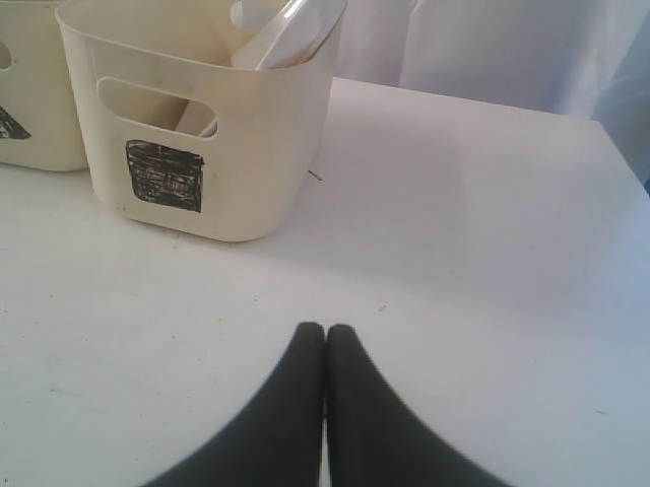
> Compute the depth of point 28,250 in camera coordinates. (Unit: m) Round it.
0.35
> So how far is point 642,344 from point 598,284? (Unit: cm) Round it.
6
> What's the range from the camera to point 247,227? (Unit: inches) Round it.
15
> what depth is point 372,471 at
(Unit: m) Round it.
0.06
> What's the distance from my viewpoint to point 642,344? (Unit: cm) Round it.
34
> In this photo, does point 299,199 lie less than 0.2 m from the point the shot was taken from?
Nope.
